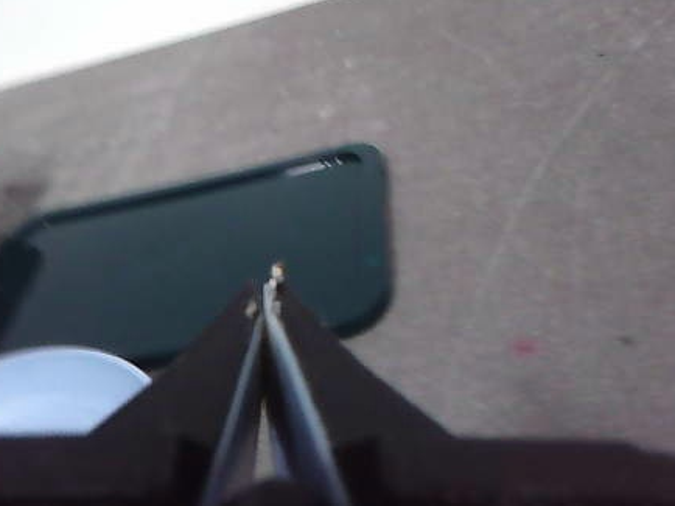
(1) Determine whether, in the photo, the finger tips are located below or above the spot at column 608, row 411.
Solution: above
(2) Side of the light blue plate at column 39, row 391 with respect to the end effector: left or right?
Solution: left
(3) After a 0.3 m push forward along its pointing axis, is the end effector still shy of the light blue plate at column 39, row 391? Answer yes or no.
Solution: no
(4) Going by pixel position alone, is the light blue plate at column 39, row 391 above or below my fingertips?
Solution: below
